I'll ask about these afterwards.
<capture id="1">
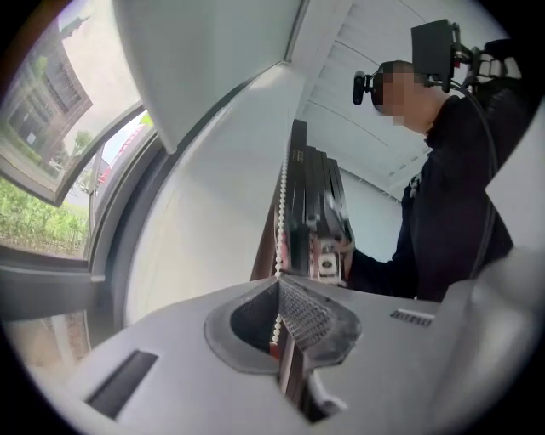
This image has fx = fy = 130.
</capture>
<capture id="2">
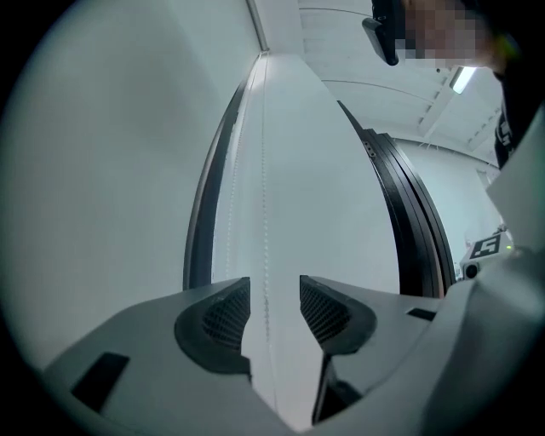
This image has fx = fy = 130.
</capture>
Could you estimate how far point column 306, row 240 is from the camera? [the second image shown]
147 mm
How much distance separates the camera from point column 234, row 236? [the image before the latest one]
233 mm
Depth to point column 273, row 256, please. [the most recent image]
149 mm
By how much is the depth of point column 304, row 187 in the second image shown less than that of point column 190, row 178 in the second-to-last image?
77 mm
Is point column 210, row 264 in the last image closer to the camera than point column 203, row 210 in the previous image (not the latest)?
yes
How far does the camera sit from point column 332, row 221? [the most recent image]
152 mm
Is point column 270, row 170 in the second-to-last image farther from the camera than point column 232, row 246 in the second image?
yes
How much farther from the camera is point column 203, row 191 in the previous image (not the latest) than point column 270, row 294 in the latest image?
115 mm
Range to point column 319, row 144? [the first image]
1606 mm
